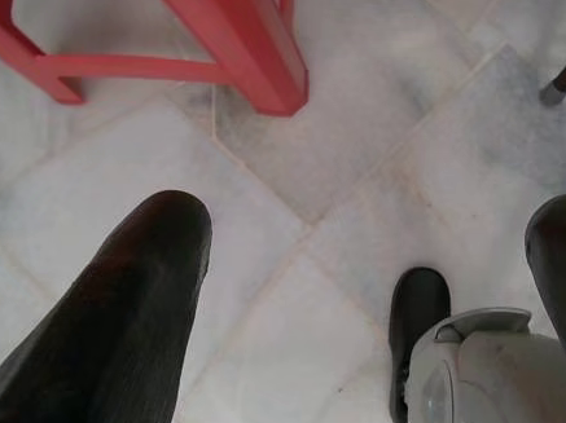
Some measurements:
the spot at pixel (350, 347) depth estimate: 24.7 in
the spot at pixel (396, 127) depth estimate: 25.1 in
the spot at pixel (277, 207) depth estimate: 25.6 in
the spot at pixel (522, 43) depth estimate: 24.4 in
